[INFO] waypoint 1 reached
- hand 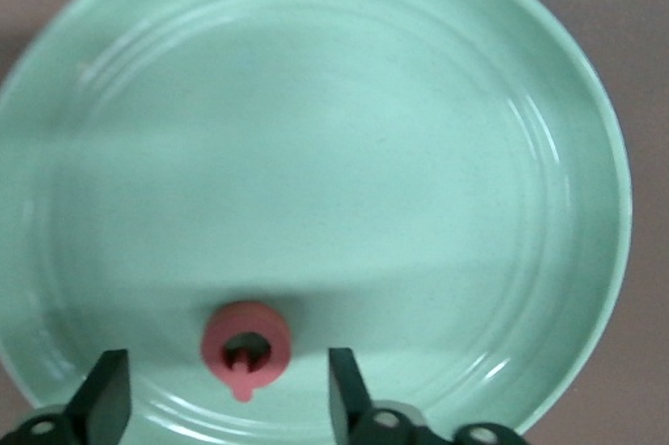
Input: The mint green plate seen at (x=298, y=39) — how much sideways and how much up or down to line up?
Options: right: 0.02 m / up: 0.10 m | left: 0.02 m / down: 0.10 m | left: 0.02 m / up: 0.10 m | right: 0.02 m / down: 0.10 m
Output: right: 0.02 m / up: 0.10 m
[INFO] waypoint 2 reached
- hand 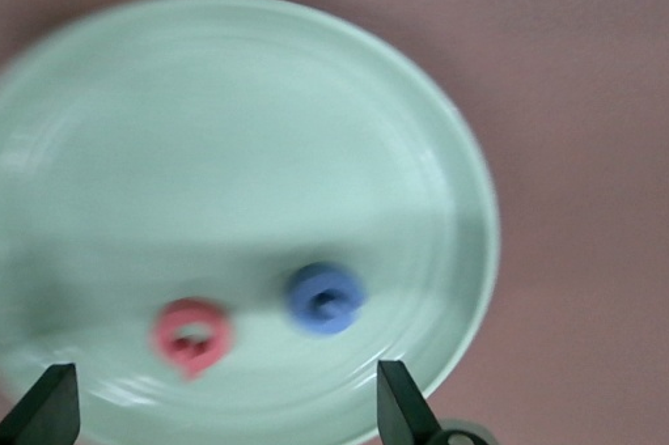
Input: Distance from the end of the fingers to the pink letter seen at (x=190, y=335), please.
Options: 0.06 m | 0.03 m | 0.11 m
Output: 0.06 m
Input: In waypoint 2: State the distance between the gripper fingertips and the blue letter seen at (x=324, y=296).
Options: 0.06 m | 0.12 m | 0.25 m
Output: 0.06 m
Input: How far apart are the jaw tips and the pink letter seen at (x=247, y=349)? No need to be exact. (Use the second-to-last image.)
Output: 0.02 m
